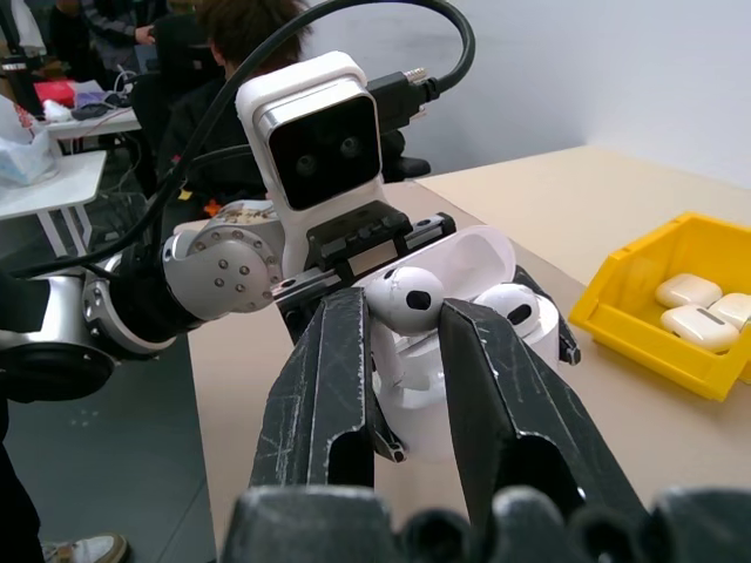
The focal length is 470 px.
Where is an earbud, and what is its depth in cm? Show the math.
Location: (405, 298)
Endpoints: (404, 266), (404, 334)
Apparent size = 334 - 266 = 68 px
Real size ≈ 1.4 cm
Distance = focal length × real size / apparent size = 470 × 1.4 / 68 = 9.7 cm
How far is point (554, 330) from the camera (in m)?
0.126
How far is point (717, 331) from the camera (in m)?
0.360
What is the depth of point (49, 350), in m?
0.257
